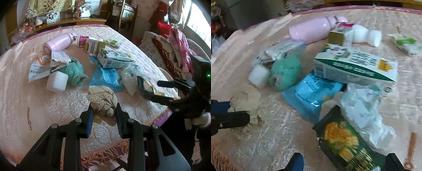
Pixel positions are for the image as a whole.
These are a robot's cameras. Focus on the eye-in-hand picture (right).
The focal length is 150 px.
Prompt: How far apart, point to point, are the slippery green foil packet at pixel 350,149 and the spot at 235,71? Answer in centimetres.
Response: 47.3

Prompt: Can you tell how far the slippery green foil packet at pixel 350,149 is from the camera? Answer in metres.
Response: 0.124

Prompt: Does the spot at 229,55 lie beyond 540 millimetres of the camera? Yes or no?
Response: yes

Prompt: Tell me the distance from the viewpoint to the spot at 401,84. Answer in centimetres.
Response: 21.2

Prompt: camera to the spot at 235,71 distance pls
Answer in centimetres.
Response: 46.3

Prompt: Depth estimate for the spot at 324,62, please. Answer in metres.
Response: 0.212

